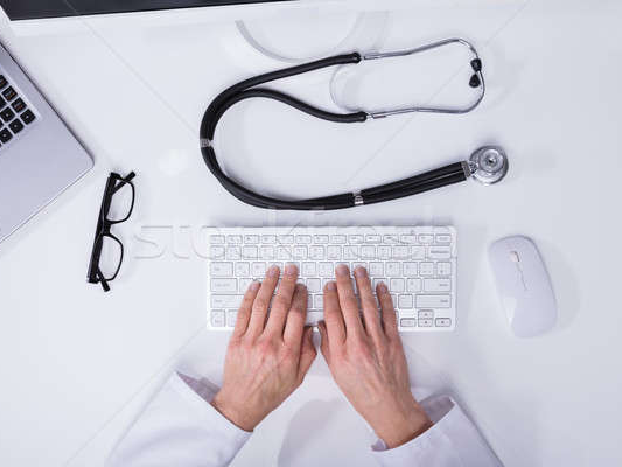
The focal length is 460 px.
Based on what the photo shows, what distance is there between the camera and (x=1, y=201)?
2.18 feet

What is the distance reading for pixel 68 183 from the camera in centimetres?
68

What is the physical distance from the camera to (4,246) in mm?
693

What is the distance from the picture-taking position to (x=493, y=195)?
0.70m

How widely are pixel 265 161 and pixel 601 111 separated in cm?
51

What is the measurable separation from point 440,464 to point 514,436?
0.13 metres

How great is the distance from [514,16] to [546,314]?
441 mm

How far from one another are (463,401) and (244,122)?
1.77ft

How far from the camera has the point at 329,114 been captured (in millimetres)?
686

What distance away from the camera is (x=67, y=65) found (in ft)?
2.28

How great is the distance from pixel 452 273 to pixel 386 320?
0.12 metres

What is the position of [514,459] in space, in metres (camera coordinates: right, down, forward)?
(0.30, 0.34, 0.70)

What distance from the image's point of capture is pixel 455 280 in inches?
27.1

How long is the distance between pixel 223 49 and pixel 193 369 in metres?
0.49

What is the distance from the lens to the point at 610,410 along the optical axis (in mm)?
707

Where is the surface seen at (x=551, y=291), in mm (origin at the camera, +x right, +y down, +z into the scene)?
(351, 84, 686)

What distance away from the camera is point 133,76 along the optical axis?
0.70m

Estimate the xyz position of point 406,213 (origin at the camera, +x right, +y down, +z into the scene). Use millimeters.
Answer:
(145, -31, 705)
